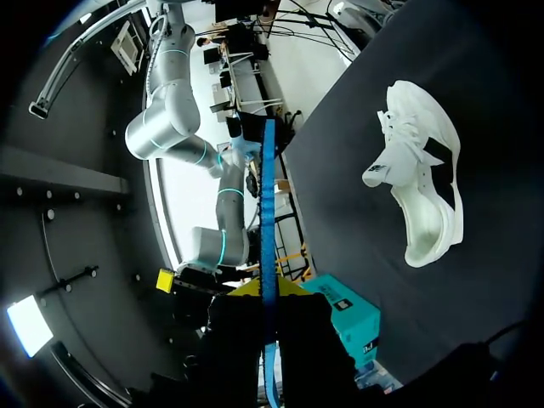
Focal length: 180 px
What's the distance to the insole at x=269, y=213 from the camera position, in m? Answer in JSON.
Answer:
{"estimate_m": 0.084}
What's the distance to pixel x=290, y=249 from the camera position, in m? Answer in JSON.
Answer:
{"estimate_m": 3.452}
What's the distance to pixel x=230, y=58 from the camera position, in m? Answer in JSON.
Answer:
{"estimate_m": 2.740}
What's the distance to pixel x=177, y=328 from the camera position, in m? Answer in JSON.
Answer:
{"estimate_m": 2.606}
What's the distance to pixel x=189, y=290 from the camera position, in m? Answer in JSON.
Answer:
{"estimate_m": 0.255}
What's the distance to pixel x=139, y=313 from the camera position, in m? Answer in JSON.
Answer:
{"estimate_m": 2.037}
